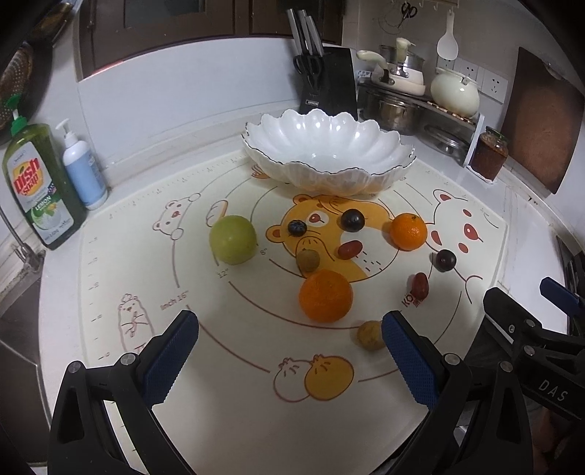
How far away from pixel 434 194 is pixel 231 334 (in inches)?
15.55

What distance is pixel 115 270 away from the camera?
21.9 centimetres

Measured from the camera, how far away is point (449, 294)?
8.15 inches

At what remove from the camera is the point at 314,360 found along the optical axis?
16.9 centimetres

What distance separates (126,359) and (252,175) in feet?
1.09

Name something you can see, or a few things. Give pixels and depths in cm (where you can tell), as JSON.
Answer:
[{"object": "baking mat", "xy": [256, 401], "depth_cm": 14.5}, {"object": "white scalloped bowl", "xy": [328, 153], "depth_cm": 40.0}, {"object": "green bottle", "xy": [35, 182]}]

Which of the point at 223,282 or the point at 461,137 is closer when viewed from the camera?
the point at 223,282

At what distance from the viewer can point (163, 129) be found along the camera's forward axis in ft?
1.21

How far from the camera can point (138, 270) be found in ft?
0.73

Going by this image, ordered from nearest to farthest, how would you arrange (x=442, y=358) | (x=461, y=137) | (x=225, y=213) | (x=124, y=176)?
(x=442, y=358)
(x=225, y=213)
(x=124, y=176)
(x=461, y=137)

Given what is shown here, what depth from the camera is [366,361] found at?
0.17m

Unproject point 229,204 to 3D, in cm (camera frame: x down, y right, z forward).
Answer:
(-6.0, -8.3, 30.0)

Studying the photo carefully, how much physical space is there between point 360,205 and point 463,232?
0.586 ft

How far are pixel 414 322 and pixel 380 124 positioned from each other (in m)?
0.60

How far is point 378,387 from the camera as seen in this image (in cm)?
15.1

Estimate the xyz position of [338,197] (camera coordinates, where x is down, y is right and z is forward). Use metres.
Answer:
(-0.073, 0.071, 0.315)

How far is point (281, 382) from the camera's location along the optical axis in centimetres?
15.6

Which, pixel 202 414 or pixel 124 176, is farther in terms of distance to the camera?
pixel 124 176
